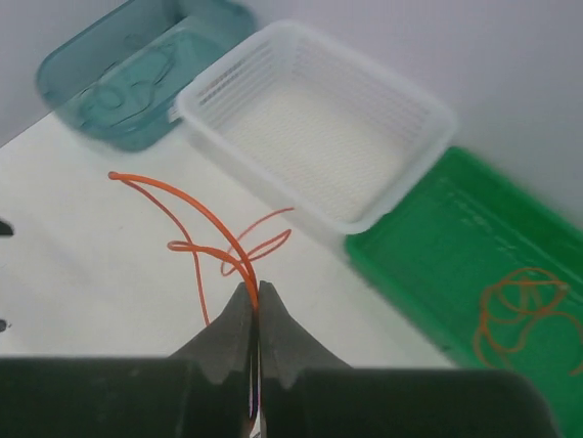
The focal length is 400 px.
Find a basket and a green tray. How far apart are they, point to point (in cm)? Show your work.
Basket: at (324, 130), depth ≈ 68.0 cm
Green tray: at (465, 229), depth ≈ 59.1 cm
Difference across the image ≈ 26.2 cm
Depth difference = 68.0 − 59.1 = 8.9 cm
Straight-line distance = √(difference across the image² + depth difference²) = √(26.2² + 8.9²) = 27.7 cm
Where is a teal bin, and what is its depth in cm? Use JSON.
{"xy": [110, 82], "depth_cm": 75.7}
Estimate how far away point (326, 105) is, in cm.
69.4
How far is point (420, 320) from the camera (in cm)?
50.0
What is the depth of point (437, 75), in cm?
54.3
